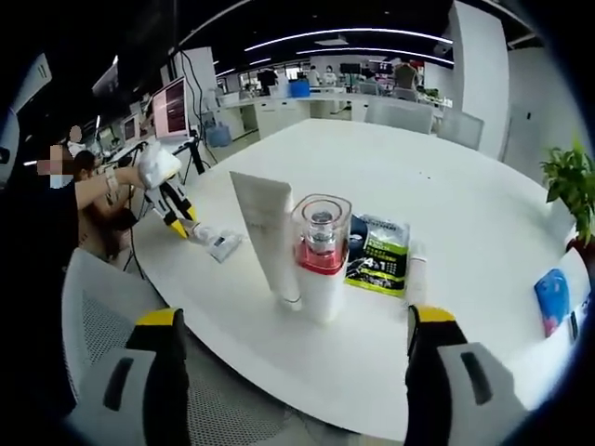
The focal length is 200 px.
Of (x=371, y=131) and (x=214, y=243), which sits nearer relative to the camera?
(x=214, y=243)

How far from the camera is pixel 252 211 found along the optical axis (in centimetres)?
15.6

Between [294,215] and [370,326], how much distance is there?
0.605ft

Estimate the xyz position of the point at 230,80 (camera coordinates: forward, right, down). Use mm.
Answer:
(4417, -1934, -4177)

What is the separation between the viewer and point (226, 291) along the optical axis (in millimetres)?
277

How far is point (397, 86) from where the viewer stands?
9.086 feet

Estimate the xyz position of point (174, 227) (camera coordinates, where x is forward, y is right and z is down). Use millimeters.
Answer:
(347, -249, 10)

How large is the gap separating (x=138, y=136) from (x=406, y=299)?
171.4 centimetres

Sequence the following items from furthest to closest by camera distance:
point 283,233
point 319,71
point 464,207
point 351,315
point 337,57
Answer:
point 319,71 → point 337,57 → point 464,207 → point 351,315 → point 283,233

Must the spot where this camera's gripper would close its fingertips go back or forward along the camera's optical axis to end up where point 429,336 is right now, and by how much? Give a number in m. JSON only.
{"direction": "back", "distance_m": 0.069}

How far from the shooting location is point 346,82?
420.3 centimetres

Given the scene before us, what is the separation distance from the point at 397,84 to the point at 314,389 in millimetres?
4334

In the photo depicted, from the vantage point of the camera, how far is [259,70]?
435.9 cm

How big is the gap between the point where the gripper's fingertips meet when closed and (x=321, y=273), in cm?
2.7

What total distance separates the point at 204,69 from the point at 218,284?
5.042 metres

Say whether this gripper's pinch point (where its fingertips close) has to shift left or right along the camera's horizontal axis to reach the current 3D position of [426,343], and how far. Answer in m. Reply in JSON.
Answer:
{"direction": "right", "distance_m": 0.043}

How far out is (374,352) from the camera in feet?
0.601

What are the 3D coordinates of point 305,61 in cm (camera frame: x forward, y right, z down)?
(421.3, 27.2, -459.4)

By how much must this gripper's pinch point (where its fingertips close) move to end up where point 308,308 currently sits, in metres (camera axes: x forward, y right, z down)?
(0.083, 0.003, 0.045)

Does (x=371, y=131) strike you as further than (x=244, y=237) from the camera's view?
Yes

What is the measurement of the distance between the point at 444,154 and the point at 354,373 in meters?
0.820

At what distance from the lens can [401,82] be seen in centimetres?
265.9

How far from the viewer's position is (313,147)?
0.685 meters

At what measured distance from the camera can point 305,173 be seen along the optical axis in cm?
53.0

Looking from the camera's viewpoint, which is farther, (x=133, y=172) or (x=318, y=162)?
(x=318, y=162)

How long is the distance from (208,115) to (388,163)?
404.0 centimetres

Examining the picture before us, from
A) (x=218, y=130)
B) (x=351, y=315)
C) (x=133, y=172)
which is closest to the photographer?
(x=351, y=315)
